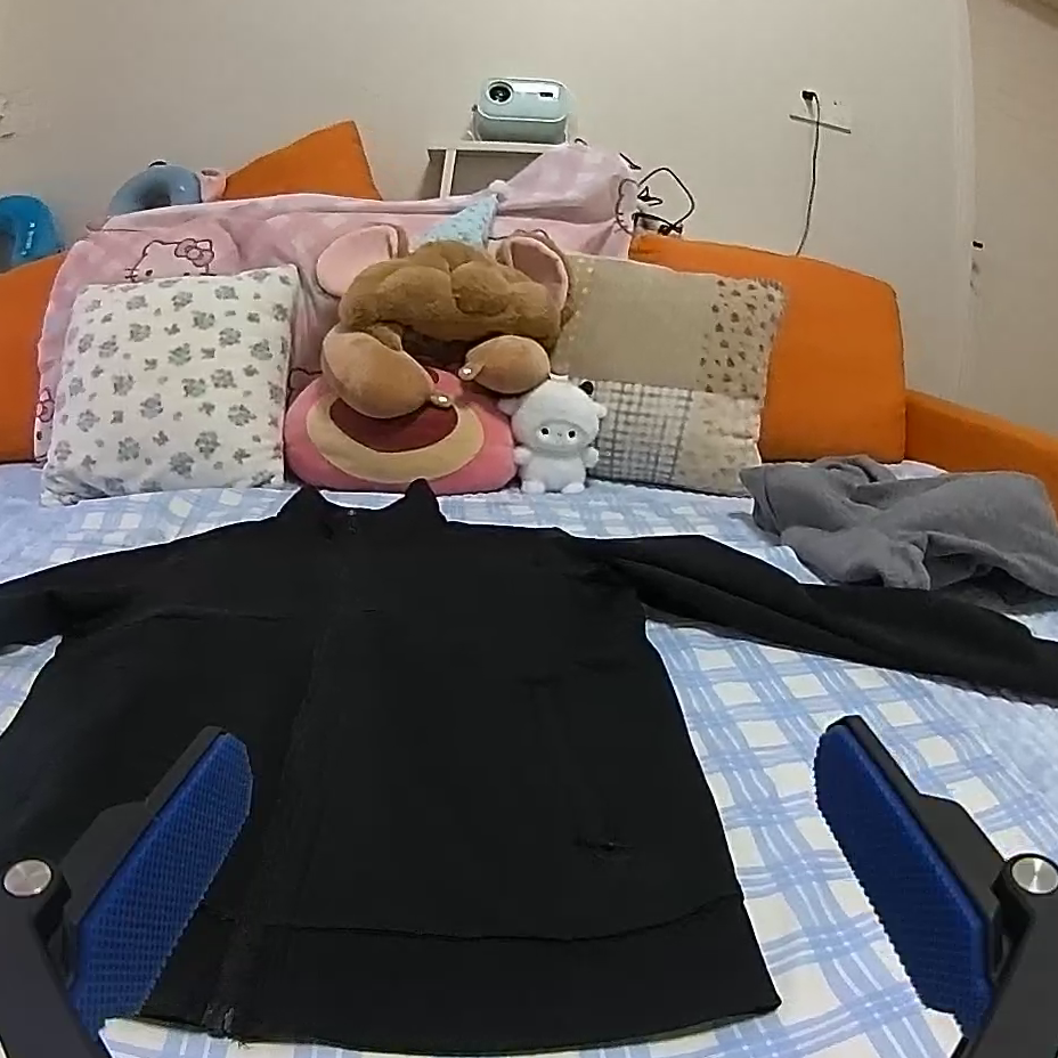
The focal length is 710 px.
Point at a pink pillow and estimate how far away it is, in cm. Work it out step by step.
Location: (463, 449)
Endpoints: (284, 433), (511, 433)
Size in pixels = 511 - 284 = 227 px
True size ≈ 33.7 cm
Distance from the camera = focal length × true size / size in pixels = 710 × 33.7 / 227 = 105.4 cm
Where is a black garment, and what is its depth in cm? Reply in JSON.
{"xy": [481, 851], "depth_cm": 33.4}
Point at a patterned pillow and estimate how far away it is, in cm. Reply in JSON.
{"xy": [171, 366], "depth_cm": 93.2}
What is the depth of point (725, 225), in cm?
143.1
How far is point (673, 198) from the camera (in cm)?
132.4
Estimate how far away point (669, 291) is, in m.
1.056
